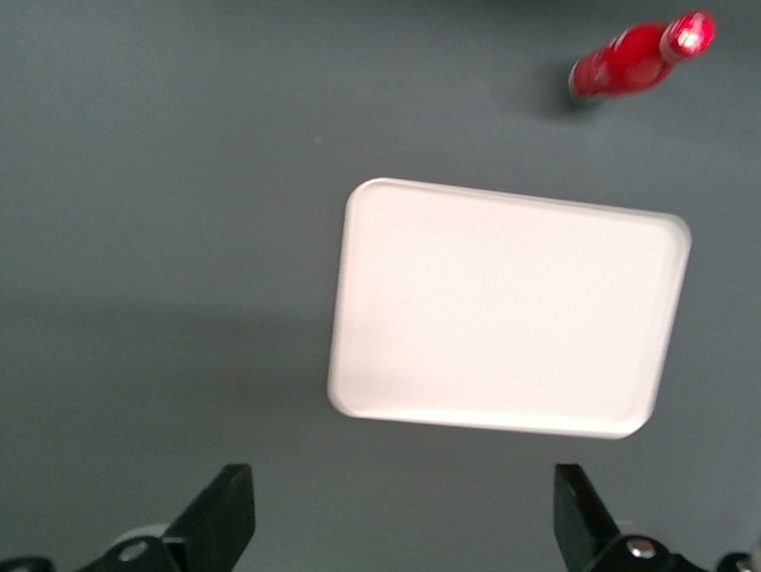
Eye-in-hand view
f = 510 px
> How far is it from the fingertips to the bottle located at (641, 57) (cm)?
37.9 cm
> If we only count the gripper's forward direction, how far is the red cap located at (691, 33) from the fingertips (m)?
0.223 m
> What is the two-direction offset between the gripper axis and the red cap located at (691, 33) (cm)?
18.8 cm to the right / 20.8 cm up
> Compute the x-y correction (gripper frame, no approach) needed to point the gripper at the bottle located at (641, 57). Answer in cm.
17.2 cm to the right / 20.6 cm up
